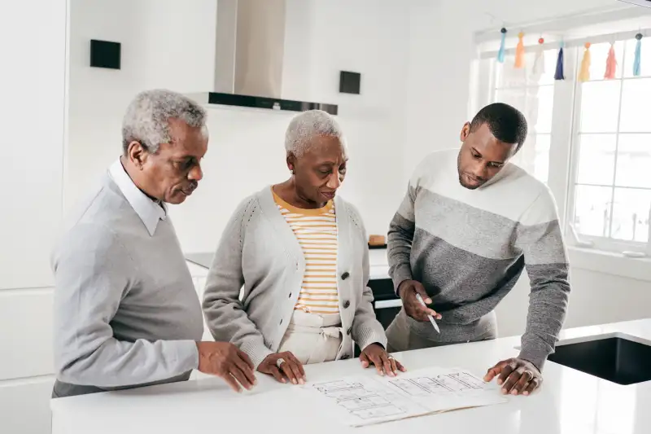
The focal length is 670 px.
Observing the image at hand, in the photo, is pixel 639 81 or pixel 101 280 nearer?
pixel 101 280

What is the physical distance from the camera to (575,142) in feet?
11.4

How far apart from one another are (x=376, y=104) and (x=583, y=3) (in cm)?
139

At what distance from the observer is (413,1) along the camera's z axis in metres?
4.26

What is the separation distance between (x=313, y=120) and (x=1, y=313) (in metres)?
1.60

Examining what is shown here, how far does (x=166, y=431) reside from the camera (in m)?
1.26

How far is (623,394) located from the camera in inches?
64.7

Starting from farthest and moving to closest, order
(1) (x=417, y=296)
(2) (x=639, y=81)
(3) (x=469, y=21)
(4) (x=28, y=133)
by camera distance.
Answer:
(3) (x=469, y=21) > (2) (x=639, y=81) > (4) (x=28, y=133) > (1) (x=417, y=296)

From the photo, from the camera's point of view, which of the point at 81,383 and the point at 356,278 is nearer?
the point at 81,383

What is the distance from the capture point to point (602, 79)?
331 cm

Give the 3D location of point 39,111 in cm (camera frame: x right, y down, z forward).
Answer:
(-110, -41, 256)

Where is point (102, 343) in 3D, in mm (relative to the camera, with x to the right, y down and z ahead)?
(-430, 243, 1282)

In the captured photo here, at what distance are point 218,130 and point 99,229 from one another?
2.34 m

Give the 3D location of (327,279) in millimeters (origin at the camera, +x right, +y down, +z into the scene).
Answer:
(5, 166, 1767)

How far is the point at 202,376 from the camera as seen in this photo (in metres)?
2.93

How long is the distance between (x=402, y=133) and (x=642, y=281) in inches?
71.7

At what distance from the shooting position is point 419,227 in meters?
2.08

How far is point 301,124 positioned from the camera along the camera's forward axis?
1.75m

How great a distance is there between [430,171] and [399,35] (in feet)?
7.99

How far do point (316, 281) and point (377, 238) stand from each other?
7.44 ft

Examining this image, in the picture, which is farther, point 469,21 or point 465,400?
point 469,21

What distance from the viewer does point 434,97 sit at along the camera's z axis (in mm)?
4129

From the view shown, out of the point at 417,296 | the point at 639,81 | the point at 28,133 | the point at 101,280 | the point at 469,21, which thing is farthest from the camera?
the point at 469,21
